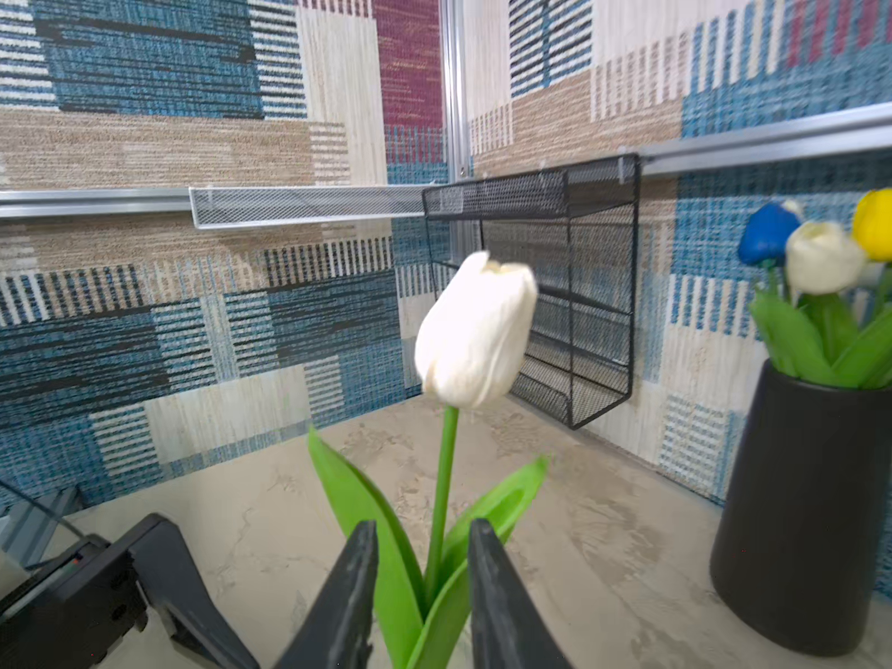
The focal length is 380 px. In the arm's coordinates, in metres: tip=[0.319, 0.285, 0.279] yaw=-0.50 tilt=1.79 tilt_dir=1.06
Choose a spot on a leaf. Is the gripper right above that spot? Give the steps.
Leaf: pixel (509, 498)
Spot straight below the gripper: below the picture
Error right in the picture ≈ 0.030 m
Error up in the picture ≈ 0.035 m
Picture right, in the arm's axes = (cos(yaw), sin(yaw)) = (cos(-0.50), sin(-0.50)) = (0.878, -0.479)
Picture up, in the arm's axes = (-sin(yaw), cos(yaw)) = (0.479, 0.878)
Move = error right × picture right + error up × picture up = 0.030 × (0.878, -0.479) + 0.035 × (0.479, 0.878) = (0.043, 0.016) m
New position = tip + move = (0.319, 0.285) + (0.043, 0.016) = (0.362, 0.301) m
Length of the move = √(0.043² + 0.016²) = 0.046 m
Lined up (within 0.02 m)? 0.046 ≥ 0.02, so no
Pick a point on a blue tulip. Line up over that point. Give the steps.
Blue tulip: pixel (772, 224)
Spot straight below the gripper: below the picture
Error right in the picture ≈ 0.253 m
Error up in the picture ≈ 0.193 m
Picture right, in the arm's axes = (cos(yaw), sin(yaw)) = (cos(-0.50), sin(-0.50)) = (0.878, -0.479)
Picture up, in the arm's axes = (-sin(yaw), cos(yaw)) = (0.479, 0.878)
Move = error right × picture right + error up × picture up = 0.253 × (0.878, -0.479) + 0.193 × (0.479, 0.878) = (0.315, 0.048) m
New position = tip + move = (0.319, 0.285) + (0.315, 0.048) = (0.634, 0.333) m
Length of the move = √(0.315² + 0.048²) = 0.319 m
Lined up before moving (within 0.02 m)? 0.319 ≥ 0.02, so no
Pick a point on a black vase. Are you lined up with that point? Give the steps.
Black vase: pixel (795, 547)
Spot straight below the gripper: below the picture
Error right in the picture ≈ 0.278 m
Error up in the picture ≈ 0.157 m
Picture right, in the arm's axes = (cos(yaw), sin(yaw)) = (cos(-0.50), sin(-0.50)) = (0.878, -0.479)
Picture up, in the arm's axes = (-sin(yaw), cos(yaw)) = (0.479, 0.878)
Move = error right × picture right + error up × picture up = 0.278 × (0.878, -0.479) + 0.157 × (0.479, 0.878) = (0.319, 0.005) m
New position = tip + move = (0.319, 0.285) + (0.319, 0.005) = (0.638, 0.290) m
Length of the move = √(0.319² + 0.005²) = 0.319 m
Lined up (within 0.02 m)? 0.319 ≥ 0.02, so no
